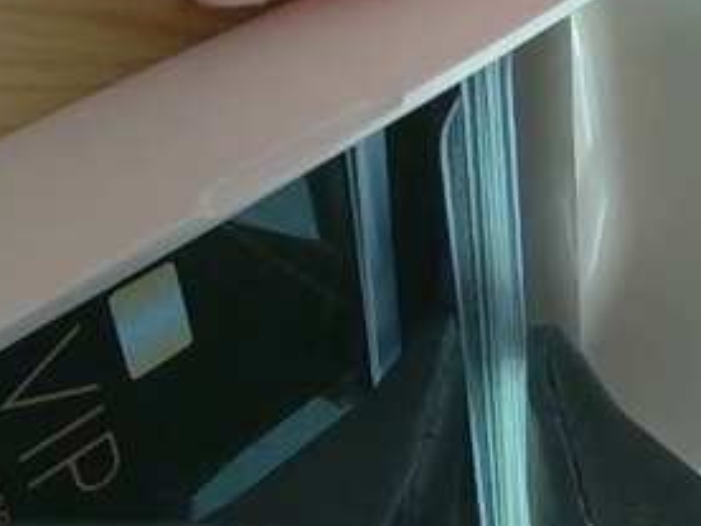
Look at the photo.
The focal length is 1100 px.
From the lens, the surface at 163,146 is about 115 millimetres away.
The depth of the surface at 214,47 is 137 millimetres.
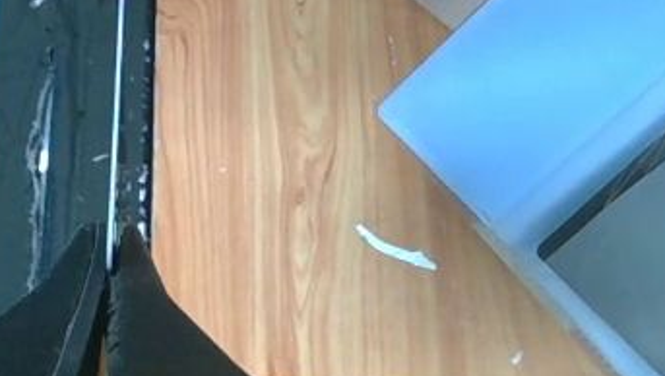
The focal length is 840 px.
From the lens, the surface at 210,0 is about 386 millimetres away.
The depth of the surface at 95,105 is 401 millimetres.
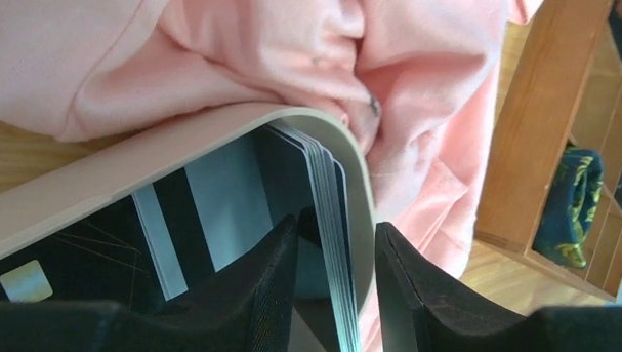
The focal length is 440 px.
From the lens, the surface at 558,135 is about 281 millimetres away.
The depth of the surface at 162,33 is 139 millimetres.
